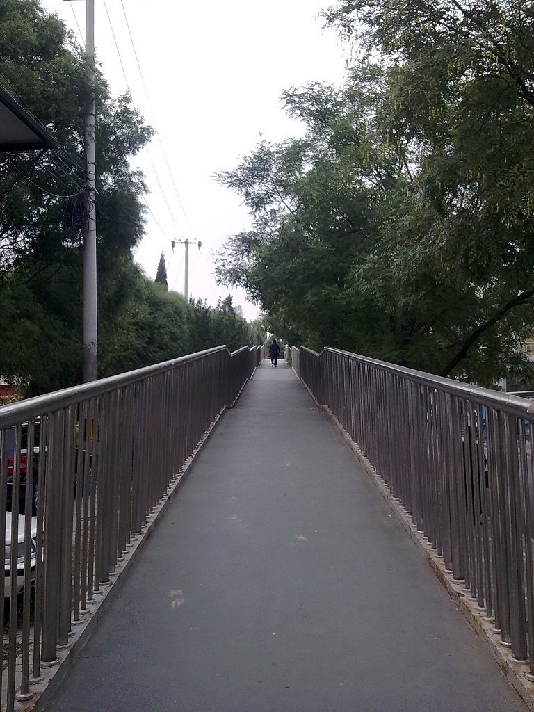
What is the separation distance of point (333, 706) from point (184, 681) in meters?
0.63

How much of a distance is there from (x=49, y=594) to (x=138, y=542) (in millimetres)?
1595

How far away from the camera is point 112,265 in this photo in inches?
768

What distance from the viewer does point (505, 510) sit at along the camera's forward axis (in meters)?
2.87

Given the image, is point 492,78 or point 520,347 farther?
point 520,347

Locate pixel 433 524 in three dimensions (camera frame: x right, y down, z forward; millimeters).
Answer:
(1046, 1060, 4246)

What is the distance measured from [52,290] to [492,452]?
17.0 meters

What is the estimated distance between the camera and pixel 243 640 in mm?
3170

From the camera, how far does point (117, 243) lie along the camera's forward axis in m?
19.2

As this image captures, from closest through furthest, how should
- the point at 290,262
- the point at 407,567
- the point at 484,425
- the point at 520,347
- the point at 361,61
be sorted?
the point at 484,425
the point at 407,567
the point at 361,61
the point at 290,262
the point at 520,347

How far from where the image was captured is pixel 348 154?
13133mm

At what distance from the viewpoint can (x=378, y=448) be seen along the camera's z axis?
6383mm

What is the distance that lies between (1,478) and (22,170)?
1549 cm

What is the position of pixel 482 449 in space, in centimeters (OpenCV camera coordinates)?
(104, 45, 326)

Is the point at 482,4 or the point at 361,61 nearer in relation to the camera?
the point at 482,4

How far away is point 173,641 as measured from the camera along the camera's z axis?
10.4 ft

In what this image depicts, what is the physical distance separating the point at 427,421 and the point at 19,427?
2.68m

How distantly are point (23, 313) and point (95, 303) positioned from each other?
1.89 m

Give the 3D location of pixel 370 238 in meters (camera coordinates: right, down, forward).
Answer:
(2.31, -2.60, 14.99)

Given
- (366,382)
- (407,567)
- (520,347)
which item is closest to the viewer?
(407,567)

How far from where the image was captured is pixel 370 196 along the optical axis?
49.0 feet

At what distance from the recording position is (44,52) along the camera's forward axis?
678 inches

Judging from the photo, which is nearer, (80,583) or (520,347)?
(80,583)
